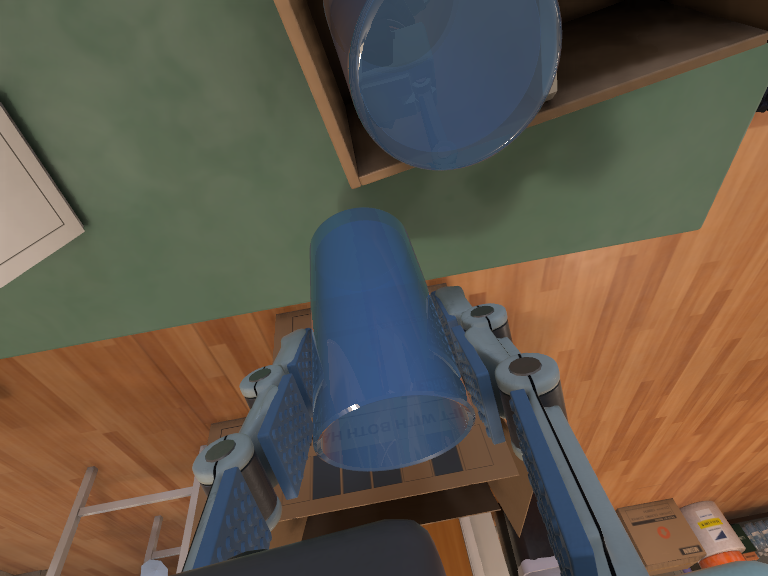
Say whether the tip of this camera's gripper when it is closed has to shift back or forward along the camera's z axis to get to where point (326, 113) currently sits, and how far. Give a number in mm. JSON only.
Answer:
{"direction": "back", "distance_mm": 35}

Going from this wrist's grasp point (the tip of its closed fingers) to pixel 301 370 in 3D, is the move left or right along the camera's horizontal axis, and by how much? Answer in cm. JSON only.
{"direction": "left", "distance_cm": 2.9}

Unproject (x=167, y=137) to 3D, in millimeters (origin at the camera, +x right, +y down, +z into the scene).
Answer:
(-106, -74, 209)

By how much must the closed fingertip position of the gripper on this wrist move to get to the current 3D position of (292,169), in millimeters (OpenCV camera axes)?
(-47, -90, 58)

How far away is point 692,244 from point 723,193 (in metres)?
0.191

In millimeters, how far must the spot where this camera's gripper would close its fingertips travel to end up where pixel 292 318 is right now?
1216

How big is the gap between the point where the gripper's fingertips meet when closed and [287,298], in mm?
137

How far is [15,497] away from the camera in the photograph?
1.915 meters

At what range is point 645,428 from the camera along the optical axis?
2.326 m

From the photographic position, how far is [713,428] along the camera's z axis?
2.450m

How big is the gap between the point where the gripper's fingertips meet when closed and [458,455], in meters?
0.867

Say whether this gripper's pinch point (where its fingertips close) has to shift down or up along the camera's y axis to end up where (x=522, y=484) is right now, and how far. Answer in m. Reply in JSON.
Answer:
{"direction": "down", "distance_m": 0.457}

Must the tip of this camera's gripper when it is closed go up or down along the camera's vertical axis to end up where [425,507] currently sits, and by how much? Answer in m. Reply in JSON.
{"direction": "down", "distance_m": 0.609}

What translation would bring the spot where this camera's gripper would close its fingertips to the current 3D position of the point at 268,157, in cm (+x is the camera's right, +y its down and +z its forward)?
(-5.8, -9.5, 5.2)

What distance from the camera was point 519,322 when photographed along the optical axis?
157.0 centimetres

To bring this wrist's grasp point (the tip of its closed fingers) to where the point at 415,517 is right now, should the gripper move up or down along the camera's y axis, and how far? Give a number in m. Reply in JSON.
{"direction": "down", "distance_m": 0.617}

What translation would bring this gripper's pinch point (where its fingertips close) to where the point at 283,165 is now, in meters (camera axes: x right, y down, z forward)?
(-0.051, -0.092, 0.056)

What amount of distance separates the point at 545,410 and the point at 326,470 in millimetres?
957

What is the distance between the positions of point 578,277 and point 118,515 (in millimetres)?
2449

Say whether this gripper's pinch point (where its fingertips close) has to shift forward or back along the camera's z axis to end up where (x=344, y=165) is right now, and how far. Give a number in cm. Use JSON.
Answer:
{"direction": "back", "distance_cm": 2.3}
